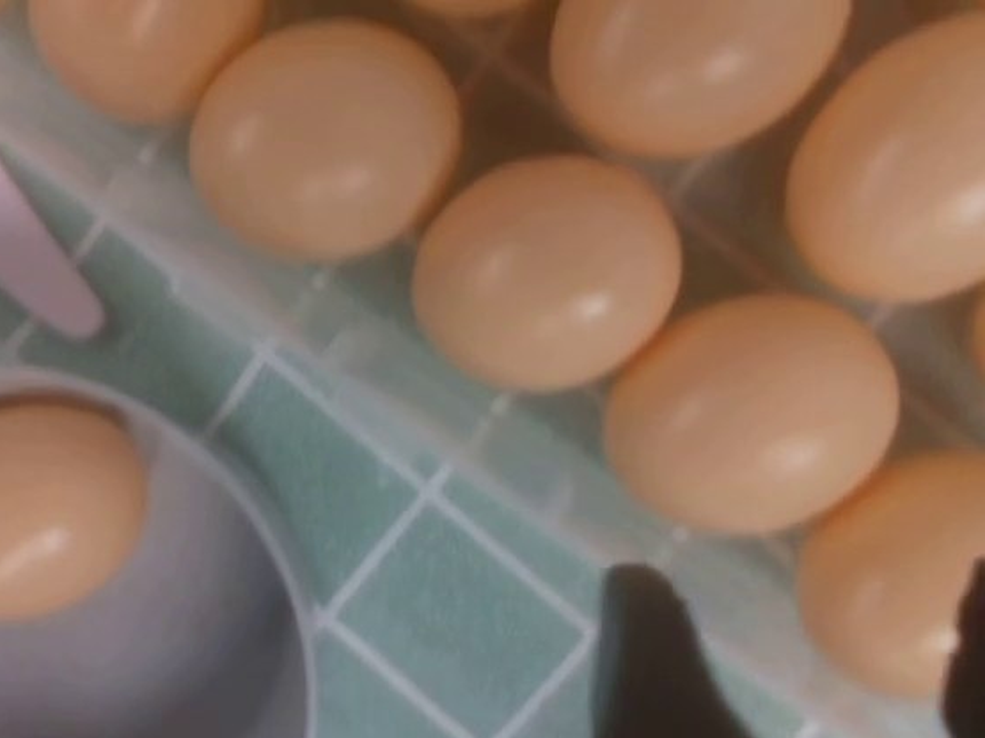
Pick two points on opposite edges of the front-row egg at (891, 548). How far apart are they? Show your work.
True size ≈ 4.3 cm
Edge pixels: (891, 462), (891, 694)
Size in pixels = 694 - 462 = 232 px
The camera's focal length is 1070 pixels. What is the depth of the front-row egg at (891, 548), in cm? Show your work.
Depth = focal length · true size / size in pixels = 1070 · 4.3 / 232 = 19.8 cm
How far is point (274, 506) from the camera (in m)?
0.24
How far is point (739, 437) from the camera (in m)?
0.19
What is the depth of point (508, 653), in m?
0.24
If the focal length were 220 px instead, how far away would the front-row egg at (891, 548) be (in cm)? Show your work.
Depth = focal length · true size / size in pixels = 220 · 4.3 / 232 = 4.1 cm
